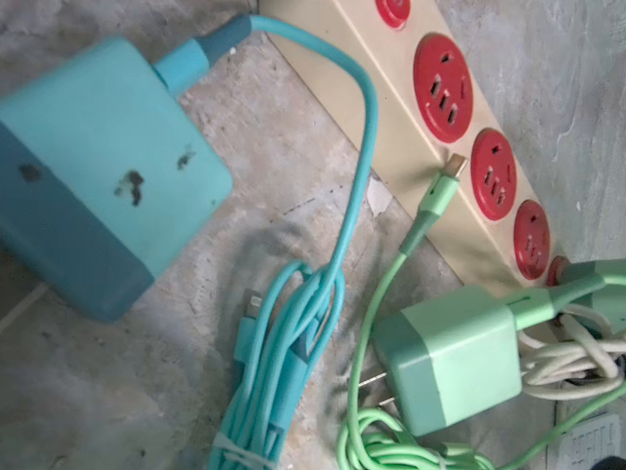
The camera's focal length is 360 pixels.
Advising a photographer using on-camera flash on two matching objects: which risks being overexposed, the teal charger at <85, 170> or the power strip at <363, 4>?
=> the teal charger
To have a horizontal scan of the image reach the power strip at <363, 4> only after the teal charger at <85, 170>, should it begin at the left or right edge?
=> left
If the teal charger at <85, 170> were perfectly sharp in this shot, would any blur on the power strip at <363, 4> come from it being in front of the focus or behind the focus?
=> behind the focus
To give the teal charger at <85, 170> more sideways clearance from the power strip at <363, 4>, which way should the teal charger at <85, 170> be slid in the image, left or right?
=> left
